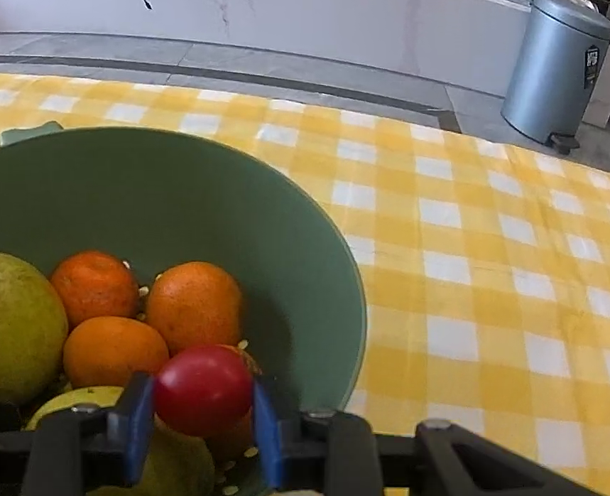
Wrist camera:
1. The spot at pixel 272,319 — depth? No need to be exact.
24 cm
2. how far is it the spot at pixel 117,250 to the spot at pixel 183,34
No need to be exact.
147 cm
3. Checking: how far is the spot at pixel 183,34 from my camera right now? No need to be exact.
154 cm
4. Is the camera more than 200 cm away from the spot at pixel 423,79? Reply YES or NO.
NO
